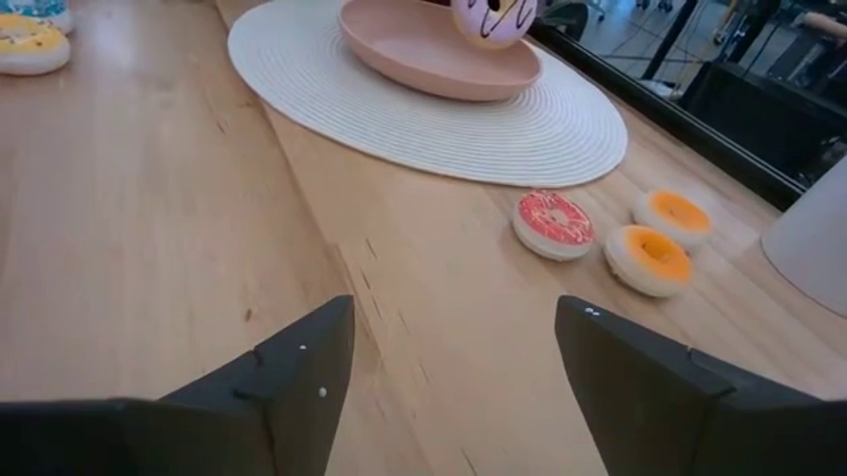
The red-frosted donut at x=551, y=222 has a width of 5 centimetres.
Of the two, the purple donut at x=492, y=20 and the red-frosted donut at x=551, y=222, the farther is the purple donut.
